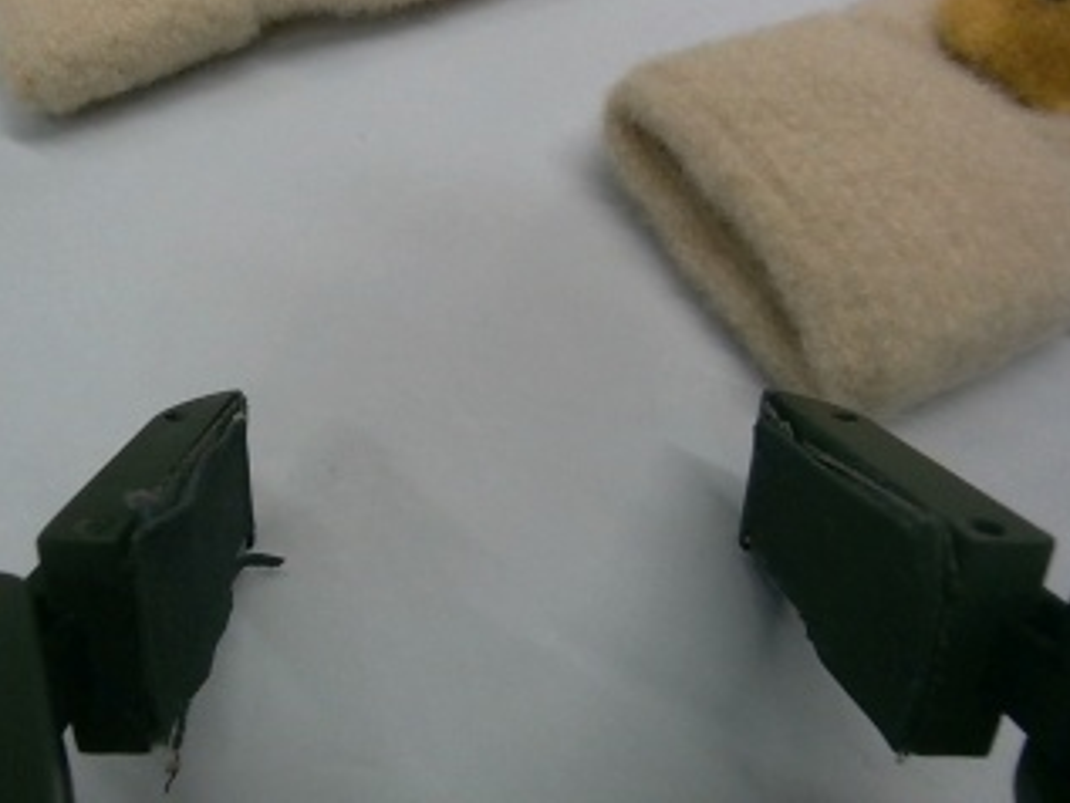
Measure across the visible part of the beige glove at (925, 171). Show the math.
Physical size ≈ 6.4 cm
Opposite edges: (688, 273), (1057, 115)
Size in the image = √((1057 - 688)² + (273 - 115)²) = 401 px
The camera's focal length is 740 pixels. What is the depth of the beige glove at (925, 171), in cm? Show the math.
Distance from the camera = focal length · physical size / size in the image = 740 · 6.4 / 401 = 11.8 cm
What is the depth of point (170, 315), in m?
0.128
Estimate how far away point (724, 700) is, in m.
0.099
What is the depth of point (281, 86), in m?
0.156
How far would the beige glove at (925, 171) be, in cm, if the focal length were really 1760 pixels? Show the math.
Distance from the camera = focal length · physical size / size in the image = 1760 · 6.4 / 401 = 28.1 cm
